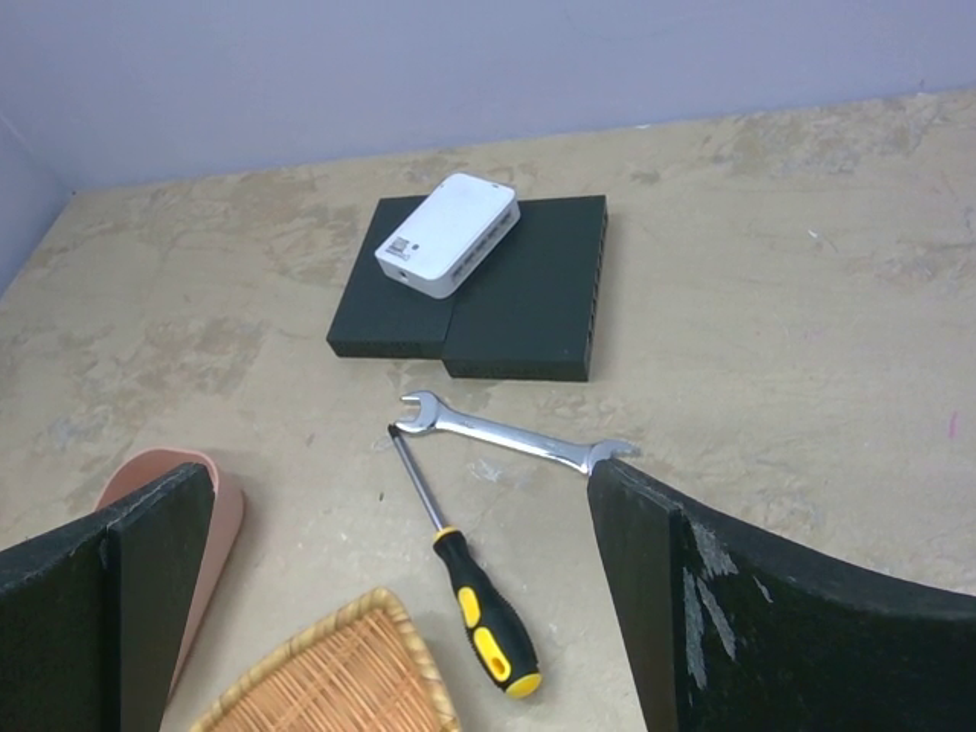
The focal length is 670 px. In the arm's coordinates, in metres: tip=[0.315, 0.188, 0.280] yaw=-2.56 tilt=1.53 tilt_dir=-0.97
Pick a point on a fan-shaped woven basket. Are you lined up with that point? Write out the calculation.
Fan-shaped woven basket: pixel (349, 679)
Going straight down, the gripper lands: below the picture
Gap right in the picture: about -0.116 m
Gap up in the picture: about 0.036 m
Picture right, in the arm's axes = (cos(yaw), sin(yaw)) = (cos(-2.56), sin(-2.56)) = (-0.836, -0.549)
Picture up, in the arm's axes = (-sin(yaw), cos(yaw)) = (0.549, -0.836)
Move = gap right * picture right + gap up * picture up = -0.116 * (-0.836, -0.549) + 0.036 * (0.549, -0.836) = (0.117, 0.034) m
Goal = tip + move = (0.315, 0.188) + (0.117, 0.034) = (0.432, 0.222) m
Length of the move = sqrt(0.117^2 + 0.034^2) = 0.122 m
Lined up (within 0.02 m)? 0.122 >= 0.02, so no
